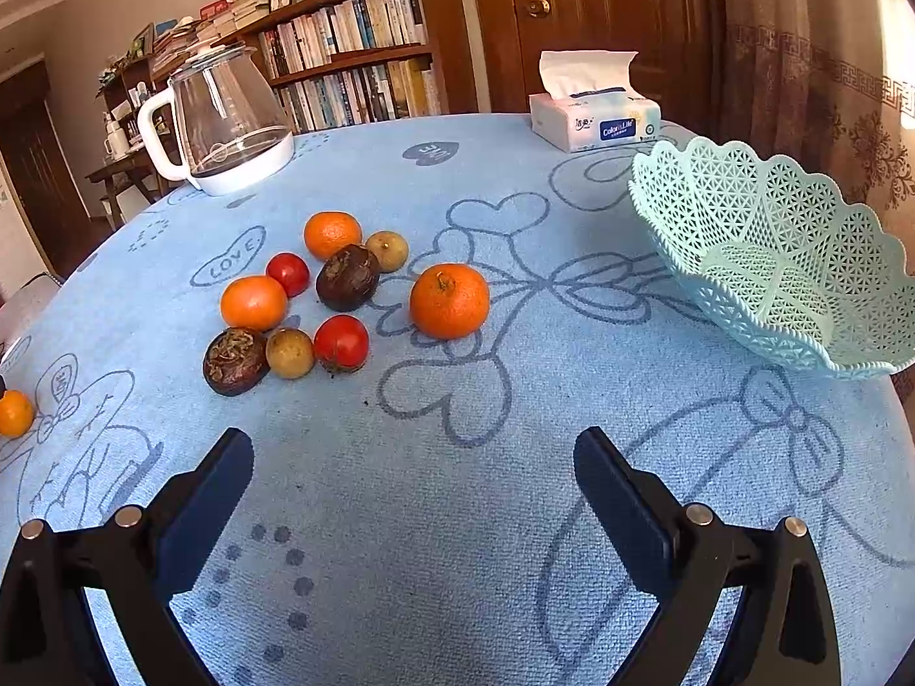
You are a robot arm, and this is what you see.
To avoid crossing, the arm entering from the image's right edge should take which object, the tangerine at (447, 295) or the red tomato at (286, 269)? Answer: the tangerine
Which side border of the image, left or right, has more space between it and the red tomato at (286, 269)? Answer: right
